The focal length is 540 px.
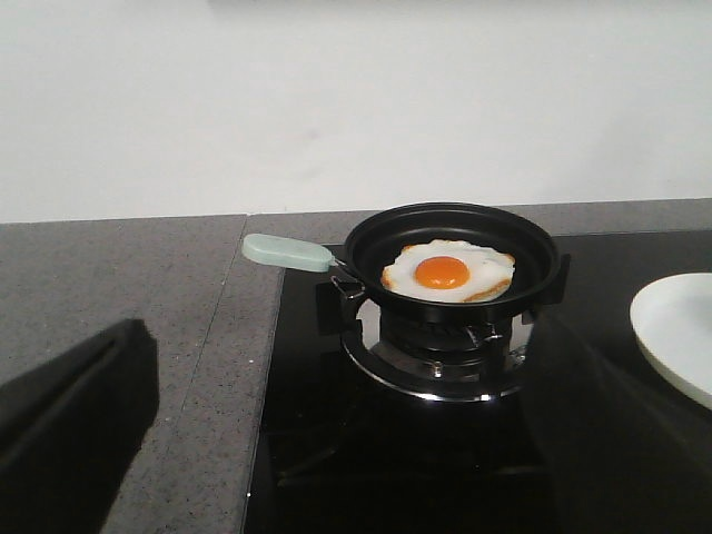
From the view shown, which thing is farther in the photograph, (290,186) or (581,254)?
(290,186)

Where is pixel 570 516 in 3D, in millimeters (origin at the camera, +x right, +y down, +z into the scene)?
(33, 43, 85)

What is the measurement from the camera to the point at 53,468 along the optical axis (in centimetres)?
6.9

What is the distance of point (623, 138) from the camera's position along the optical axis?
0.688 metres

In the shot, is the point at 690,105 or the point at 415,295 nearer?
the point at 415,295

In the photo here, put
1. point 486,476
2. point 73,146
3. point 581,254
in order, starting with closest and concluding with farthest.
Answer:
point 486,476
point 581,254
point 73,146

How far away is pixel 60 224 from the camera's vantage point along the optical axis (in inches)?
27.53

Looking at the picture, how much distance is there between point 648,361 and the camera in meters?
0.435

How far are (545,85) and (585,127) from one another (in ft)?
0.258

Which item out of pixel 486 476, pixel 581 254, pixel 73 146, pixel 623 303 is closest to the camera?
pixel 486 476

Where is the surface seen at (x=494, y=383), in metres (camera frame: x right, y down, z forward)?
(0.101, 0.104, 0.404)

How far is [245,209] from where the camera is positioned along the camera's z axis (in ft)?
2.342

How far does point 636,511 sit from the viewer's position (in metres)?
0.071

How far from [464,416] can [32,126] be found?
0.586m

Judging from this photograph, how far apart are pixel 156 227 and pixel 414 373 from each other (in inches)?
16.43

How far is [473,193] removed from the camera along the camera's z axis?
71.6 centimetres

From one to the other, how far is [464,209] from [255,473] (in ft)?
0.935

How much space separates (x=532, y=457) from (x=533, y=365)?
28.9 cm

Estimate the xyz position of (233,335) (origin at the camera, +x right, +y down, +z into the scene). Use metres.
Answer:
(-0.110, 0.083, 0.486)

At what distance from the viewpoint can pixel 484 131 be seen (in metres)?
0.676

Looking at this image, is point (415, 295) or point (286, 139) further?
point (286, 139)

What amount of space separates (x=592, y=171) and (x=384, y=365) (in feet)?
1.455

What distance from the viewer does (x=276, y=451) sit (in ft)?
1.197
